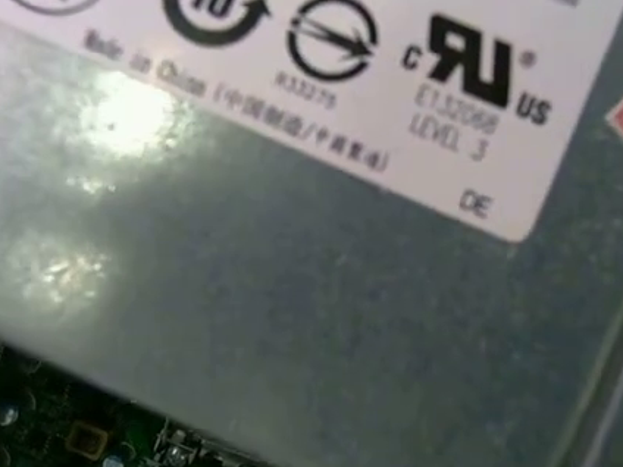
**Tell me the distance from the viewpoint to the spot at column 43, row 197. Tell me briefly.**
In this image, the depth of the spot at column 43, row 197 is roughly 3.9 centimetres.

**How far is it from the spot at column 18, row 329 over to the spot at column 43, row 197? Tell me briefly.**
Straight-line distance, the spot at column 18, row 329 to the spot at column 43, row 197: 0.9 centimetres.

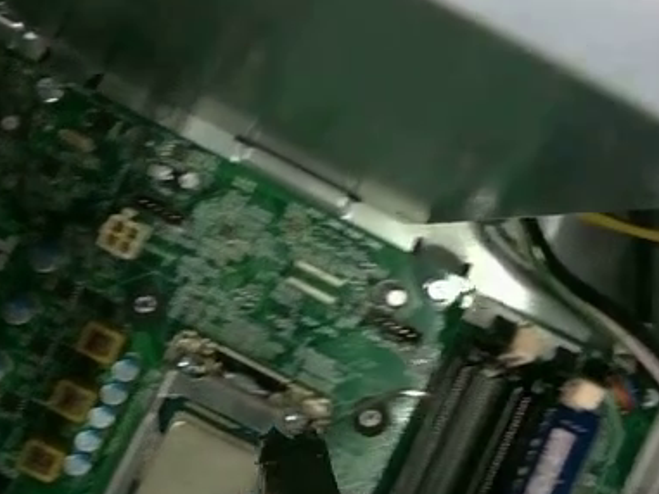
**Tell me the distance from the viewpoint to the spot at column 488, row 263. Tell me briefly.**
In this image, the depth of the spot at column 488, row 263 is roughly 22.7 centimetres.

**How far is it from the spot at column 530, row 270 over to the spot at column 580, row 287? Tell me briefly.**
Straight-line distance, the spot at column 530, row 270 to the spot at column 580, row 287: 1.6 centimetres.

